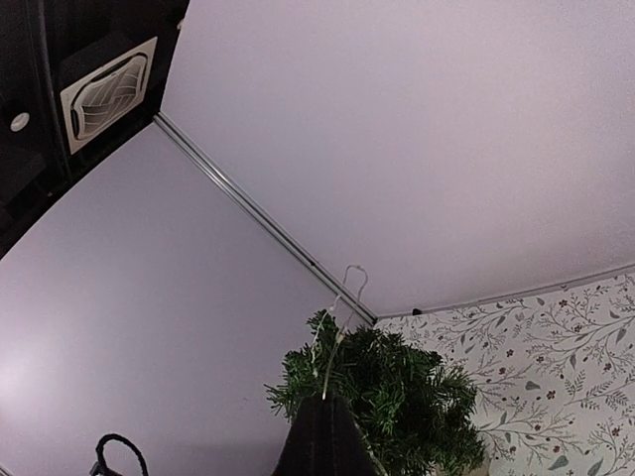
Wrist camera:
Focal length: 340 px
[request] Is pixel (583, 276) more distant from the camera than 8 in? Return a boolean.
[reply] true
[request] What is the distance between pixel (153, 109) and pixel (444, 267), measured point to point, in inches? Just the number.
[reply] 145.6
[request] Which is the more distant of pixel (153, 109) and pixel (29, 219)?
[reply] pixel (153, 109)
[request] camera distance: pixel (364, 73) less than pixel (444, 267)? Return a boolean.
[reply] true
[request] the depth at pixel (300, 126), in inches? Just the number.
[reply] 26.8
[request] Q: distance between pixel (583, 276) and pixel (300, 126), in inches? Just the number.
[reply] 26.2
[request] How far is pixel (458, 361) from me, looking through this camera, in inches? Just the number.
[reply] 26.0
